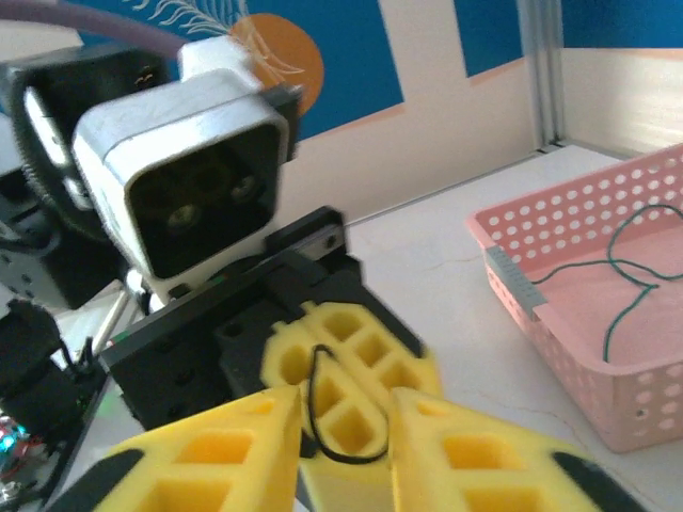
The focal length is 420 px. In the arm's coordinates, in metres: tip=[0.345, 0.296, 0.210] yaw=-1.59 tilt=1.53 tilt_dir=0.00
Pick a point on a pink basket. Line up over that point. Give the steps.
Pink basket: pixel (630, 395)
Going straight down, the gripper lands at: (372, 465)
Offset right in the image ≈ 0.112 m
Offset up in the image ≈ 0.089 m
Image right, in the arm's axes = (cos(yaw), sin(yaw)) = (cos(-1.59), sin(-1.59)) = (-0.019, -1.000)
Image up, in the arm's axes = (-sin(yaw), cos(yaw)) = (1.000, -0.019)
Move = offset right · image right + offset up · image up = 0.112 · (-0.019, -1.000) + 0.089 · (1.000, -0.019) = (0.087, -0.114) m
New position = tip + move = (0.345, 0.296) + (0.087, -0.114) = (0.432, 0.182) m
Distance to move = √(0.087² + (-0.114)²) = 0.143 m
Already lined up (within 0.02 m)? 0.143 ≥ 0.02, so no
